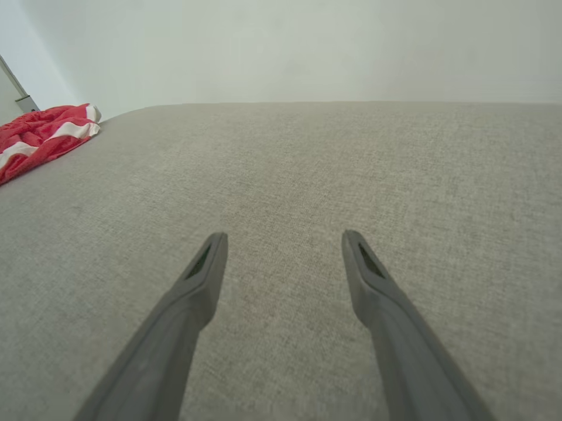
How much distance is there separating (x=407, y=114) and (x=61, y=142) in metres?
0.38

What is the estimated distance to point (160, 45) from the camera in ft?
2.15

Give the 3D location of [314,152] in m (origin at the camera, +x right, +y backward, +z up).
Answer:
(0.024, -0.201, 0.040)

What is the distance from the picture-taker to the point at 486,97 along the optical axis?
15.16 inches

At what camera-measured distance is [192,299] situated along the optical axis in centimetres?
8.4

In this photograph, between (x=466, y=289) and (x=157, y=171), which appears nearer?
(x=466, y=289)

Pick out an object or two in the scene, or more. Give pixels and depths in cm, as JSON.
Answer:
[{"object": "pale wall", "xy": [329, 47], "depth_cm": 46.5}, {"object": "garment", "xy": [7, 148], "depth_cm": 33.6}]

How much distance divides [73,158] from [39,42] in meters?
0.92

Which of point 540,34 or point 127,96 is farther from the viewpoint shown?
point 127,96

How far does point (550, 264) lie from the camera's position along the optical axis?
0.10 m

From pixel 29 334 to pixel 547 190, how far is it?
0.26 m

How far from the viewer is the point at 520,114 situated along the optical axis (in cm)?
19.5

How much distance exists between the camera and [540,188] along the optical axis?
12.8 cm

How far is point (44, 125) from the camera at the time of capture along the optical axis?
397mm

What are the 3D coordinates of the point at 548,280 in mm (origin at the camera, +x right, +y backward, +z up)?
(94, -92, -24)

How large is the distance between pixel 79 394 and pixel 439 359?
126 mm

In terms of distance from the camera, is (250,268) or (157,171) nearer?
(250,268)

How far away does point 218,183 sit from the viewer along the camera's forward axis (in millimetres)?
194
